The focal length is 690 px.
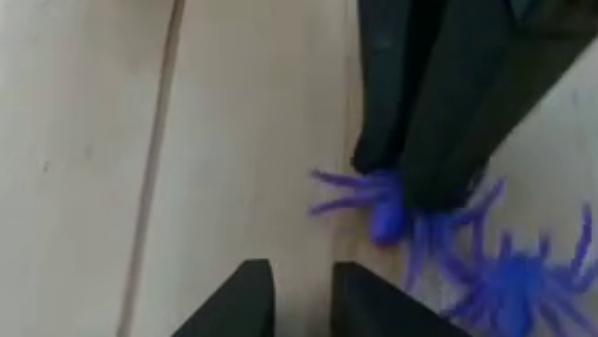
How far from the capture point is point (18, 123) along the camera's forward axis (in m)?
0.125

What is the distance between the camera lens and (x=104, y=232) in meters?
0.115

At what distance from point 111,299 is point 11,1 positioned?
0.071 metres

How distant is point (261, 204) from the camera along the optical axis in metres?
0.121

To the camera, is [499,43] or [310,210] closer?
[499,43]

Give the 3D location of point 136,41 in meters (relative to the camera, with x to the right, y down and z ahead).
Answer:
(-0.033, -0.026, 0.137)

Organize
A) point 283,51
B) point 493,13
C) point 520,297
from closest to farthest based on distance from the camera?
point 493,13
point 520,297
point 283,51

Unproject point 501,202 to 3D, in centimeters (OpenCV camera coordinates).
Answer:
(3.6, 0.6, 12.5)

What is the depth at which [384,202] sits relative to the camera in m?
0.122

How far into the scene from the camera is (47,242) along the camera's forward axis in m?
0.114

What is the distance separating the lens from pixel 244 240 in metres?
0.117

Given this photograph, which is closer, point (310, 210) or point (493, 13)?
point (493, 13)

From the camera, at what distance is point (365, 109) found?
0.375 ft

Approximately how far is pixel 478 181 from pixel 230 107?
0.154 feet

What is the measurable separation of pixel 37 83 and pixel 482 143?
8.3 centimetres

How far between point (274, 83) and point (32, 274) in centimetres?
5.7

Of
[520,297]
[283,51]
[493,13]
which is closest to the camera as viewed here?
[493,13]

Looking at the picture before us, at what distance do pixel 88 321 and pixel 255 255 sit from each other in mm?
29

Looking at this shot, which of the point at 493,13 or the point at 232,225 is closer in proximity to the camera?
the point at 493,13

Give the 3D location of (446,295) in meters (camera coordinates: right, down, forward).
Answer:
(0.024, 0.021, 0.115)

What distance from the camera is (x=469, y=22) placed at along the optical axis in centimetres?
9.6

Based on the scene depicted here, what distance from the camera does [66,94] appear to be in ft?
0.423

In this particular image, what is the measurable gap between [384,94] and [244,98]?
0.032 metres
